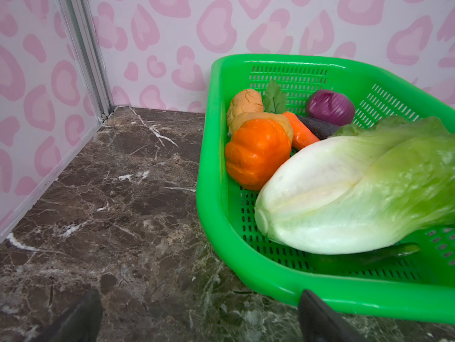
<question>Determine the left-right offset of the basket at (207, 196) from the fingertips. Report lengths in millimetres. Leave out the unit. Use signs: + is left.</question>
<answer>-9</answer>
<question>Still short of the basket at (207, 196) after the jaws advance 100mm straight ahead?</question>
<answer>no</answer>
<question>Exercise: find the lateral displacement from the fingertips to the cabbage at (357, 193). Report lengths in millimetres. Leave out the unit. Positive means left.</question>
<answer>-116</answer>
